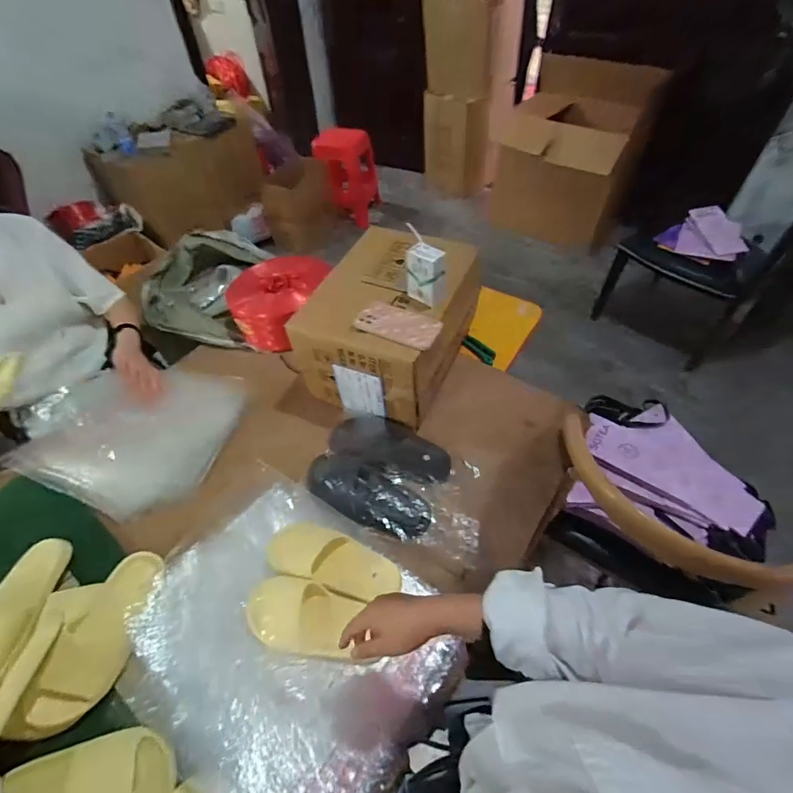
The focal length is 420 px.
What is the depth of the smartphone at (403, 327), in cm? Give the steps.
Edges: (360, 311), (437, 337)
Real size across the line of sight ≈ 15.6 cm
Size in pixels = √((437 - 360)² + (337 - 311)²) = 81 px
Distance from the camera = focal length · real size / size in pixels = 420 · 15.6 / 81 = 80.9 cm
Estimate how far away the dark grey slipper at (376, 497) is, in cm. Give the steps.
Edges: (310, 464), (429, 527)
Real size across the line of sight ≈ 26.4 cm
Size in pixels = √((429 - 310)² + (527 - 464)²) = 135 px
Distance from the camera = focal length · real size / size in pixels = 420 · 26.4 / 135 = 82.1 cm
